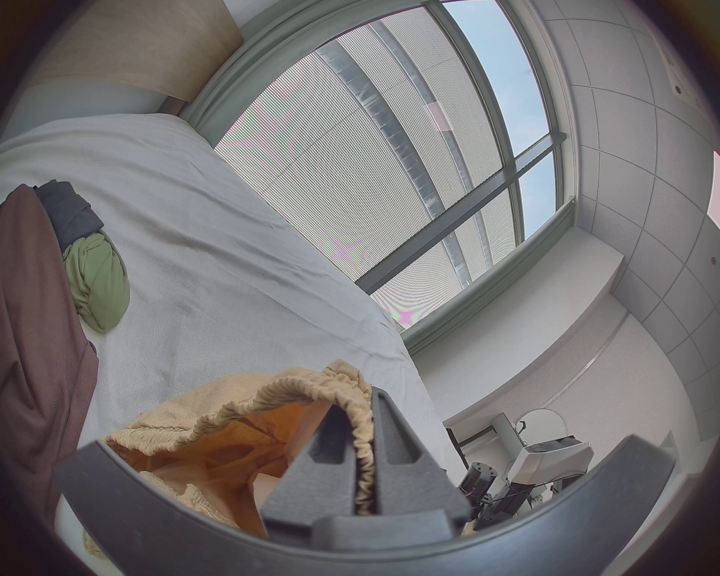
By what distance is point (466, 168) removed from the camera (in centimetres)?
123.8

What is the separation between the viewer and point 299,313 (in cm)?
55.1

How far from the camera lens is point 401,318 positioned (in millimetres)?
1849

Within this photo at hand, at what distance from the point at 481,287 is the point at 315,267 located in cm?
160.8

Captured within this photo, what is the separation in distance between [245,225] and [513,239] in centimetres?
236.0

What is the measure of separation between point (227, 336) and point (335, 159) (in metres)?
1.107

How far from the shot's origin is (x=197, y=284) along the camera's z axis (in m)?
0.300

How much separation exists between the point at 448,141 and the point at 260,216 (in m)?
1.307

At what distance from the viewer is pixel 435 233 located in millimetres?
1381

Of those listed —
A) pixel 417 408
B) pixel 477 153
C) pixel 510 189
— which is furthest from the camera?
pixel 510 189

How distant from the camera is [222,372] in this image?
0.830 feet

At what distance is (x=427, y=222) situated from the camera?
1.447 m

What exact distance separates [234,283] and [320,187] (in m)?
0.916

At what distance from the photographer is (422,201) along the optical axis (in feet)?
4.343

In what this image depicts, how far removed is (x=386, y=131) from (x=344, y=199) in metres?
0.500

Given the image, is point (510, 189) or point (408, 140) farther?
point (510, 189)

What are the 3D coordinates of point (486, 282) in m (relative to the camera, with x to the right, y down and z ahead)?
(1.232, -0.052, 1.693)

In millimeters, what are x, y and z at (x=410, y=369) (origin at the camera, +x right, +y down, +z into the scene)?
(320, 509, 1148)

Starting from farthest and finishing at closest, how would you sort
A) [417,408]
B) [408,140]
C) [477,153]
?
1. [477,153]
2. [408,140]
3. [417,408]

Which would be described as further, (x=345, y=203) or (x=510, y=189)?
(x=510, y=189)

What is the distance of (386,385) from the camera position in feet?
2.315

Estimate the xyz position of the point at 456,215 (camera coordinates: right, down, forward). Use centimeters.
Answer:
(74.2, -56.4, 135.1)

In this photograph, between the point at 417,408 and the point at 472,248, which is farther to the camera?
the point at 472,248
